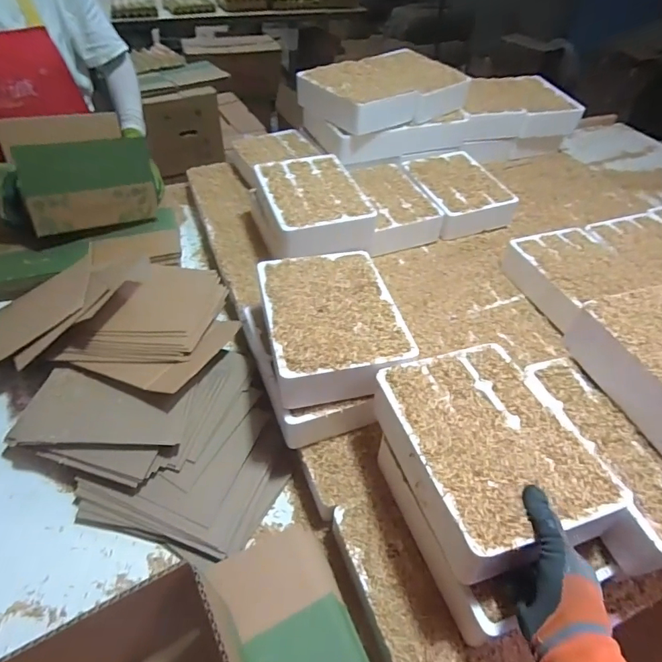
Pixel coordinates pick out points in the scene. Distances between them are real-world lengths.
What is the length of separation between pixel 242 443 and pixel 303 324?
8.47 inches

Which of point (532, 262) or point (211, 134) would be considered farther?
point (211, 134)

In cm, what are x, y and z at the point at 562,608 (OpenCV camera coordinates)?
(18.3, 22.0, 34.9)

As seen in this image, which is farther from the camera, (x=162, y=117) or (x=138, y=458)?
(x=162, y=117)

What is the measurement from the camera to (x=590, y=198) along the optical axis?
1231mm

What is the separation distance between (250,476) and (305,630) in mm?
218

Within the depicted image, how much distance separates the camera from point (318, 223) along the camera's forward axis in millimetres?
810

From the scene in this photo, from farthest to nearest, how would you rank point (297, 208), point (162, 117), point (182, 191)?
1. point (162, 117)
2. point (182, 191)
3. point (297, 208)

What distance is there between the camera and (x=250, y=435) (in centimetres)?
67.4

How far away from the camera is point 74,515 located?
2.129 feet

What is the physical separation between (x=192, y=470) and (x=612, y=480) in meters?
0.53

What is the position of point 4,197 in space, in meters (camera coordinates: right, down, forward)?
(-0.703, -0.288, 0.940)

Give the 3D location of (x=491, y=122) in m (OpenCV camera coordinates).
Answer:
(0.463, -0.601, 1.254)

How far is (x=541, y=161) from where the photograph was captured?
1.32 meters

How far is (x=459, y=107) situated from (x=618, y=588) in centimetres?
115.9

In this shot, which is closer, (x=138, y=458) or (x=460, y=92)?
(x=138, y=458)

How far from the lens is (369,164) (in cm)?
112.0

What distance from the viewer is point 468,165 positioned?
1.13 meters

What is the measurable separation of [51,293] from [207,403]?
497 millimetres

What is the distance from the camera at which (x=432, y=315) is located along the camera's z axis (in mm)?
850

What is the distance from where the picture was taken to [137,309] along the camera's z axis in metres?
0.84

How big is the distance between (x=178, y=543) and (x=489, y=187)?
98.4 centimetres

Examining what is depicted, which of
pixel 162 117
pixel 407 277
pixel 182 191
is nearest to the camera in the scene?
pixel 407 277
